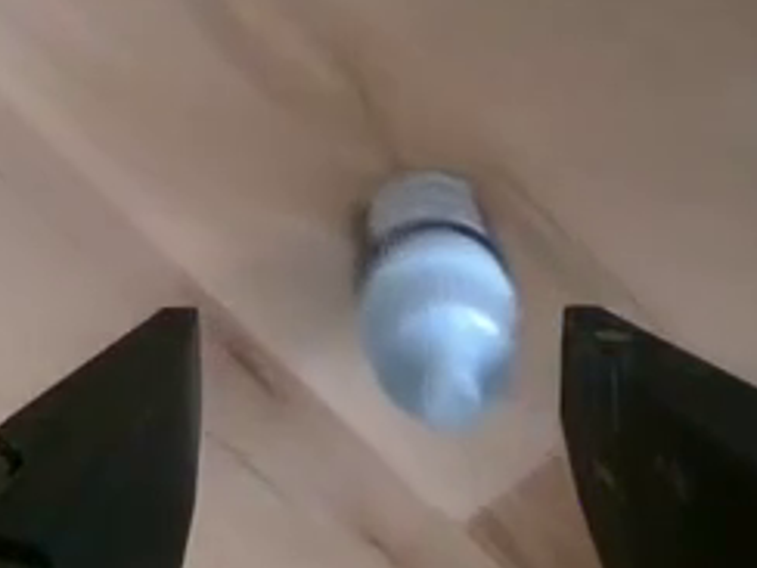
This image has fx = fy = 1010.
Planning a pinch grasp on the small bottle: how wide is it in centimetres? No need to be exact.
2 cm
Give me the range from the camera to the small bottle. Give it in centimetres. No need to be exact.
11 cm
